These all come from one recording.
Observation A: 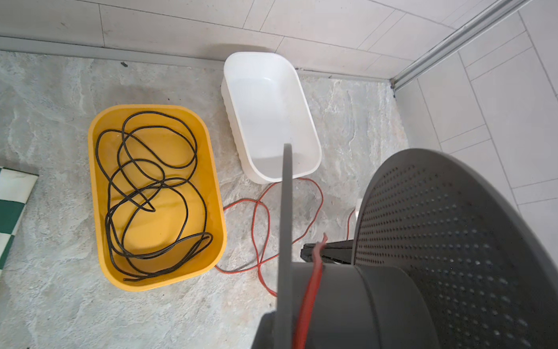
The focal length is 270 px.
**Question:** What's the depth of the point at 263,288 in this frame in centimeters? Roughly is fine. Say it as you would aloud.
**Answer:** forty-eight centimetres

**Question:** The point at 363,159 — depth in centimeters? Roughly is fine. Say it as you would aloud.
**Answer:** sixty-eight centimetres

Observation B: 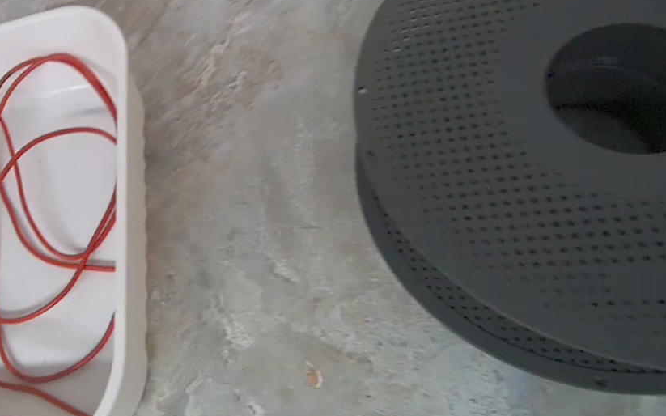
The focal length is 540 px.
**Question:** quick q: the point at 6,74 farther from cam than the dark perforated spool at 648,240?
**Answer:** yes

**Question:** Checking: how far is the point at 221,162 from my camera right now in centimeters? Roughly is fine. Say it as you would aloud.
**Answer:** thirty-three centimetres

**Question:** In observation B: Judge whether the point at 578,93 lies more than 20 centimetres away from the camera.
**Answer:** yes

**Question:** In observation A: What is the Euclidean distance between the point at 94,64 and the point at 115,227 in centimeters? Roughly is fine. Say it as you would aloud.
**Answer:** twenty-six centimetres

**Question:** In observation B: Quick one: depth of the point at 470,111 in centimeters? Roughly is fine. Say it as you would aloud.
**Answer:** twenty-six centimetres

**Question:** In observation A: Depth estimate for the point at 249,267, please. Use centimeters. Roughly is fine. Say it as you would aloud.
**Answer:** forty-seven centimetres

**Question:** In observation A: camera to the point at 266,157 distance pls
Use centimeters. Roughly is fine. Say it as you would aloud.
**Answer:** fifty-five centimetres

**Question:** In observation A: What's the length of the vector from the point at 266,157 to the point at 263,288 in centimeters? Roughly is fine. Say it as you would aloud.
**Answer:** twenty-three centimetres

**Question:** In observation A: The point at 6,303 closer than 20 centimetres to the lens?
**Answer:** no

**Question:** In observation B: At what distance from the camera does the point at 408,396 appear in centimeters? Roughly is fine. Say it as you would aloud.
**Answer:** twenty-nine centimetres

